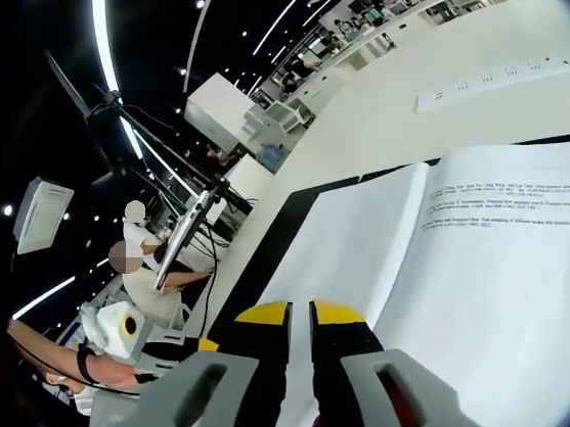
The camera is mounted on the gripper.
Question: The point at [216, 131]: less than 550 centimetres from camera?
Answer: yes

